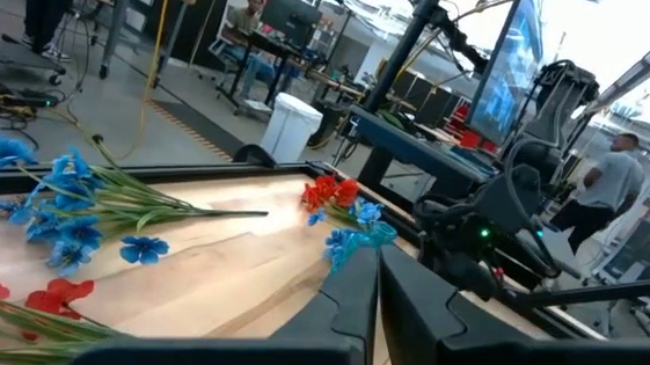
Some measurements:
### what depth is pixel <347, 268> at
Close to 0.088 m.

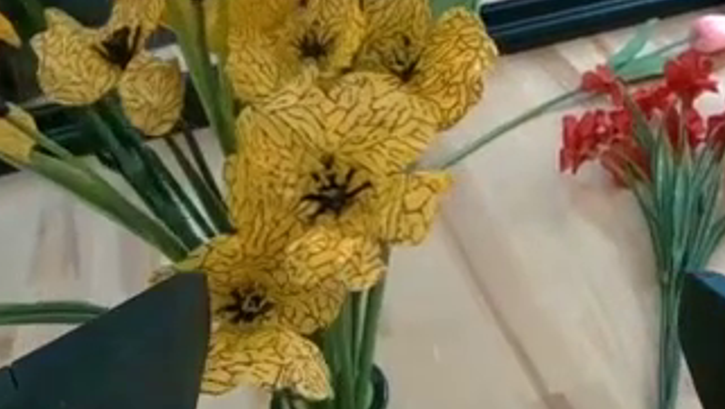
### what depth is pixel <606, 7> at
Close to 0.667 m.

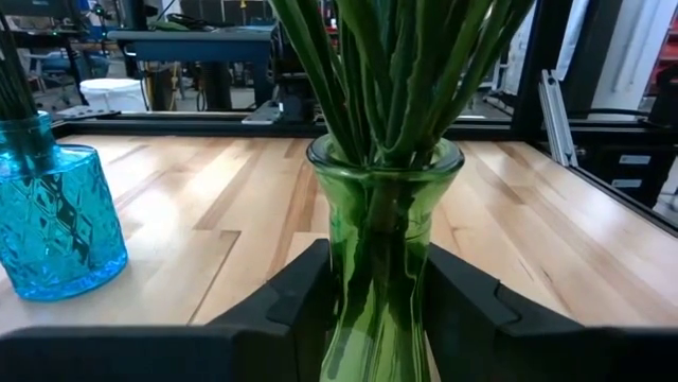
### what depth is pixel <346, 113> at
Close to 0.068 m.

